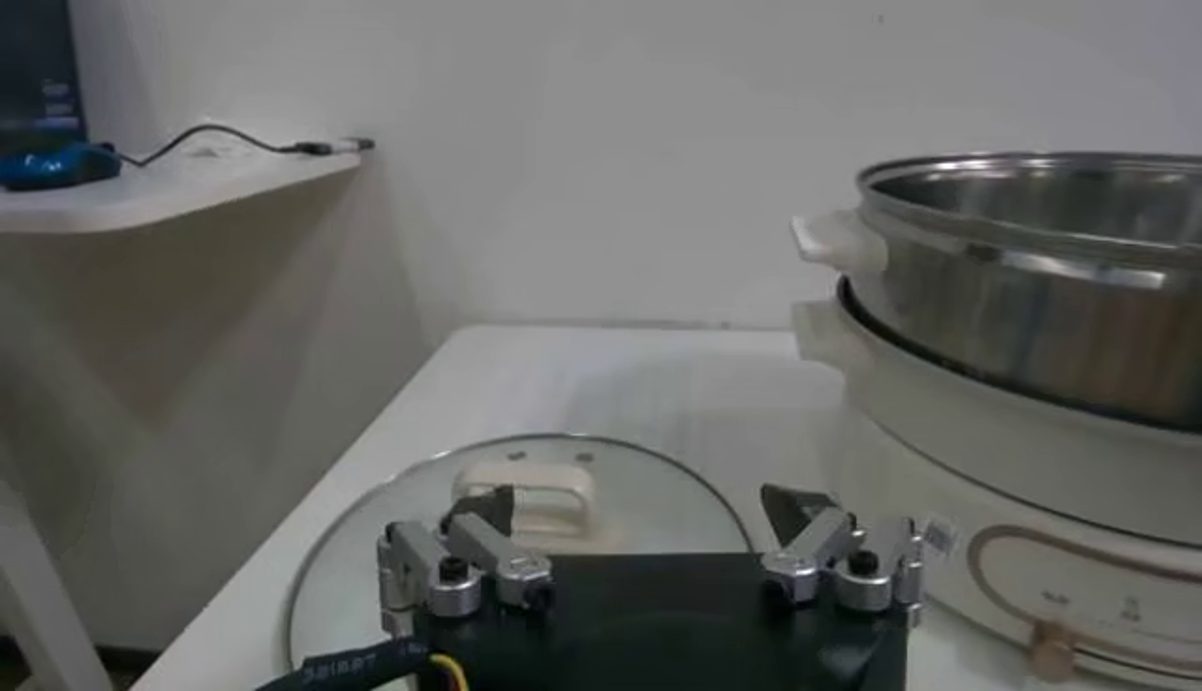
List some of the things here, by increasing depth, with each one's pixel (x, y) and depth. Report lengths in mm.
stainless steel steamer pot: [1073, 278]; 241 mm
white electric cooker: [1071, 536]; 278 mm
glass pot lid: [575, 494]; 347 mm
blue computer mouse: [74, 164]; 471 mm

